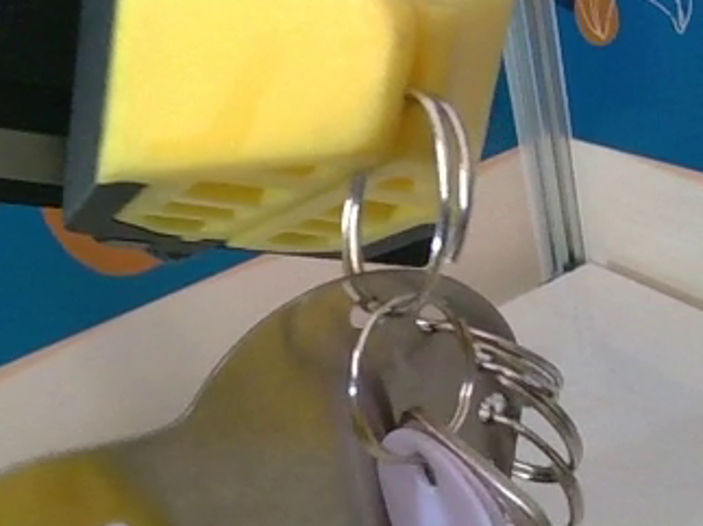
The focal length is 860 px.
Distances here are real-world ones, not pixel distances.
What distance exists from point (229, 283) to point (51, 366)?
179mm

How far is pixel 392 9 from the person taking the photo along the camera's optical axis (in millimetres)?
83

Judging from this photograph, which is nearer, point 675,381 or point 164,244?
point 164,244

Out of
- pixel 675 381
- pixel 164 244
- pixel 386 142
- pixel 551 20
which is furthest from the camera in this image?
pixel 551 20

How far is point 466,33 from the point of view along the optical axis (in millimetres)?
90

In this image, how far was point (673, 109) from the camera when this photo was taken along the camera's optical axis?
0.758 metres

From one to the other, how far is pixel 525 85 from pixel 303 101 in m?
0.840

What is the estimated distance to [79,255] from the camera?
754 millimetres

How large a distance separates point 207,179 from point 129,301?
2.353 feet

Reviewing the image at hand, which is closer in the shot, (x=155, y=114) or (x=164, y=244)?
(x=155, y=114)

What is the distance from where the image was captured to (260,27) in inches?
3.47

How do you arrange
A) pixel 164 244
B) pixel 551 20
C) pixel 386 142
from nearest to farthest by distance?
1. pixel 386 142
2. pixel 164 244
3. pixel 551 20

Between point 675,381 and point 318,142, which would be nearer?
point 318,142

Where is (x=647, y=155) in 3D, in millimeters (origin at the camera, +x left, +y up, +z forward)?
(-280, 101, 810)

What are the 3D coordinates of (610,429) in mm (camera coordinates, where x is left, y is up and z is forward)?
(-207, -133, 671)

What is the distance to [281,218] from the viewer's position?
0.372ft

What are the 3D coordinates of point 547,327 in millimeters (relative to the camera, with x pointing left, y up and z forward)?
(-193, -64, 836)

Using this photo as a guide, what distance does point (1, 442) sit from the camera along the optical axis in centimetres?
77.1

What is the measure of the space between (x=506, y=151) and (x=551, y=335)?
0.217 meters

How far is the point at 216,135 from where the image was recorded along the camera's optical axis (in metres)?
0.091

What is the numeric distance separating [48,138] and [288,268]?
691 mm

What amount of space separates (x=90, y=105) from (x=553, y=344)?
73.9 cm

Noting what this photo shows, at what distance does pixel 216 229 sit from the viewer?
120 millimetres
